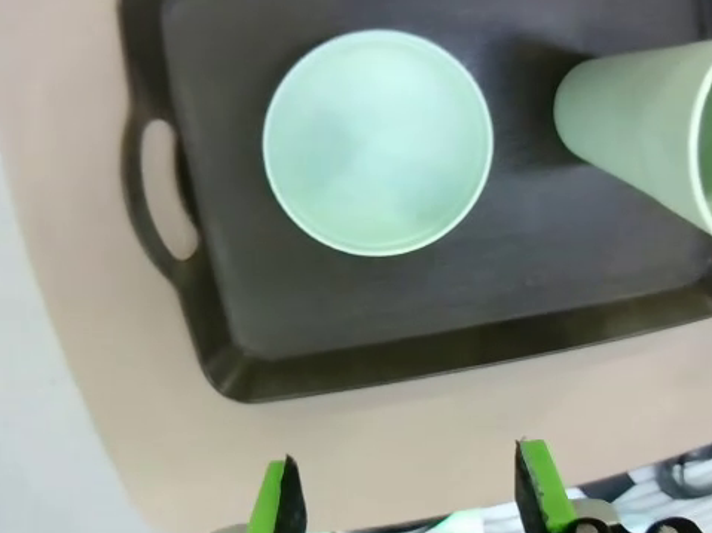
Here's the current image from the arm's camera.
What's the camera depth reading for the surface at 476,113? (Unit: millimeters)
The surface at 476,113 sits about 262 millimeters away.

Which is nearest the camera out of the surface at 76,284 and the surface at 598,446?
Should be the surface at 76,284.

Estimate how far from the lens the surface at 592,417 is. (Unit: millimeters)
It's about 391 millimeters away.

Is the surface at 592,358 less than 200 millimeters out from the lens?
No.

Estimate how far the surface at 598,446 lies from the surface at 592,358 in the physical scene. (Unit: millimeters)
90 millimeters or so.

